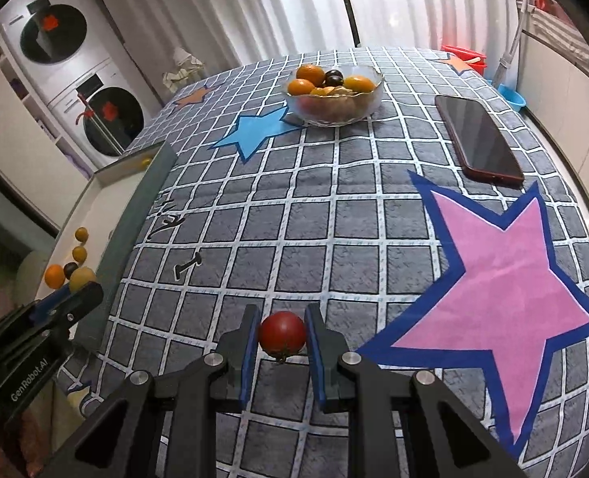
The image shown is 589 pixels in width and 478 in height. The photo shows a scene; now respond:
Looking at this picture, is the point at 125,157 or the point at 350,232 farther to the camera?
the point at 125,157

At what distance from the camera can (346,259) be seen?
170mm

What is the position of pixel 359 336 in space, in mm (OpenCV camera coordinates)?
(40, 59, 139)

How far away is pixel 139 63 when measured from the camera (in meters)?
1.32

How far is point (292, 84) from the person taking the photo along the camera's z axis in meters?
0.26

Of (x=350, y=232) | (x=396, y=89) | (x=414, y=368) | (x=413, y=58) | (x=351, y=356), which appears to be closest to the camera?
(x=351, y=356)

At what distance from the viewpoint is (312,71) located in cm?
26.0

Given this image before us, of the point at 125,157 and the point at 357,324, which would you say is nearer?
the point at 357,324

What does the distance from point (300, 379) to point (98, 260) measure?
285 mm

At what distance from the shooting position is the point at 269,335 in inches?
4.09

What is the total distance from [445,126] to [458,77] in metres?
0.21

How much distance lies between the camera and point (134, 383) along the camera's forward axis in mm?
57

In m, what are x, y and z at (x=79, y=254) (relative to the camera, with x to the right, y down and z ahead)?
(-0.292, 0.018, 0.242)

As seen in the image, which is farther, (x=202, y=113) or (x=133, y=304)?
(x=202, y=113)

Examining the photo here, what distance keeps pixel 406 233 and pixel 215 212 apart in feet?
0.56

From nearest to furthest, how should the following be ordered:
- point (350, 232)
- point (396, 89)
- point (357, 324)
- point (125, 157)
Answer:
1. point (357, 324)
2. point (350, 232)
3. point (396, 89)
4. point (125, 157)

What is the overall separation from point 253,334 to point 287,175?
0.564ft

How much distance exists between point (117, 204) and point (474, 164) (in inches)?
17.97

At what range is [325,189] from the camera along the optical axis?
212 mm

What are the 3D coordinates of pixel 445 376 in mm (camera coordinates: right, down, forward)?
(91, 79, 110)

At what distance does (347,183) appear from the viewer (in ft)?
0.69

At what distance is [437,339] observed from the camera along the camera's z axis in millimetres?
124

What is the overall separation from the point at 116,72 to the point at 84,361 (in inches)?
70.06
